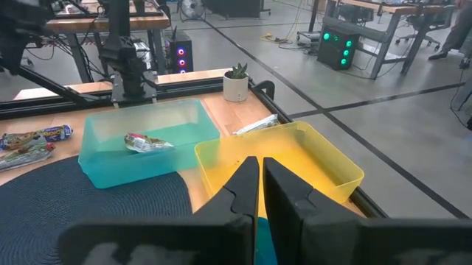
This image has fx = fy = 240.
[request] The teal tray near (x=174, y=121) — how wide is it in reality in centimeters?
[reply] 25.8 cm or so.
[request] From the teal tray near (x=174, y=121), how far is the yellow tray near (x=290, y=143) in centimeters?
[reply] My estimate is 30.1 cm.
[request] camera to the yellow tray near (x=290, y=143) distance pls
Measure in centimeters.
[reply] About 54.5 cm.
